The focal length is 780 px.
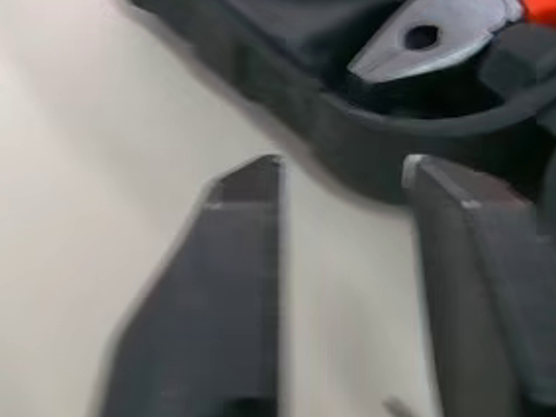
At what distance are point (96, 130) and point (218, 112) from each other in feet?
0.09

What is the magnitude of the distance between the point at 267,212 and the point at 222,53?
11.4 cm

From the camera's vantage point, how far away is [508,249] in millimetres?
75

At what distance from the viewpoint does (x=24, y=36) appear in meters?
0.20

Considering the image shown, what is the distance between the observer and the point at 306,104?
16.8cm

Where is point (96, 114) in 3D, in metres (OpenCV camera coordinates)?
(-0.043, -0.022, 0.183)

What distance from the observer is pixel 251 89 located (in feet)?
0.60

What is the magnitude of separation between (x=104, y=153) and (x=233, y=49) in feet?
0.13

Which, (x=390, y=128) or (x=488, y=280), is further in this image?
(x=390, y=128)

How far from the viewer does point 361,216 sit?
0.17m

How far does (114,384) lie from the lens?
0.07 m

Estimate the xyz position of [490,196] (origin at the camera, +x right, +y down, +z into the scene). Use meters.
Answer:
(0.023, -0.001, 0.085)

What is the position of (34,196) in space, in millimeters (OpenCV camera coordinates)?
(-52, -3, 166)

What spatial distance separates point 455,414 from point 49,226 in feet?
0.34

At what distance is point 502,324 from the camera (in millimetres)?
70

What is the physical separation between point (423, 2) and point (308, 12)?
28 millimetres

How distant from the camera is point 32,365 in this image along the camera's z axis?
5.50 inches

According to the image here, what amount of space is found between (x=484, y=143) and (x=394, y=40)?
0.04 m

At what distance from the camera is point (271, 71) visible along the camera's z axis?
0.570ft
